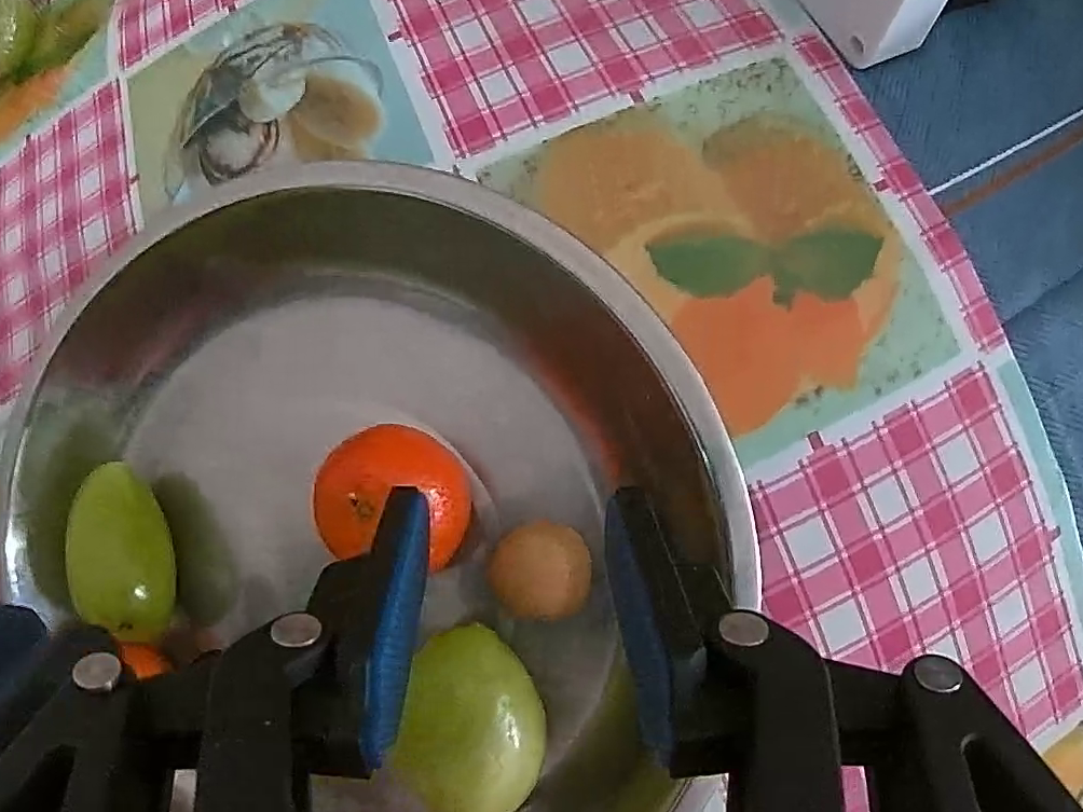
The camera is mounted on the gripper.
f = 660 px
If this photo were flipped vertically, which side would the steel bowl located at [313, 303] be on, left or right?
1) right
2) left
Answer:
2) left
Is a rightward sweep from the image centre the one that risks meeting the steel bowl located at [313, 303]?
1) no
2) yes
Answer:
1) no
